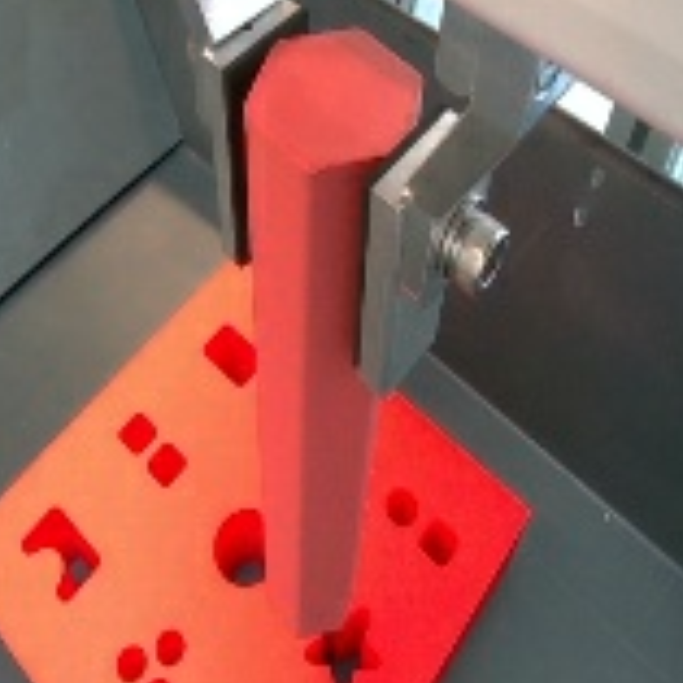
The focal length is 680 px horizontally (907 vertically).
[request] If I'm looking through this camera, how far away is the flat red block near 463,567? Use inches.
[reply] Depth: 14.3 in.
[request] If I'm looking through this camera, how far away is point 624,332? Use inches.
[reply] Depth: 14.7 in.
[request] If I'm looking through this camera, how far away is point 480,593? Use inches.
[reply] Depth: 14.0 in.
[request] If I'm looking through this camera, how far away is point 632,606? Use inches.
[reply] Depth: 16.2 in.
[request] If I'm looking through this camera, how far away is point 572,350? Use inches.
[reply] Depth: 16.0 in.
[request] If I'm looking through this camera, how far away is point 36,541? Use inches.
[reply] Depth: 14.3 in.
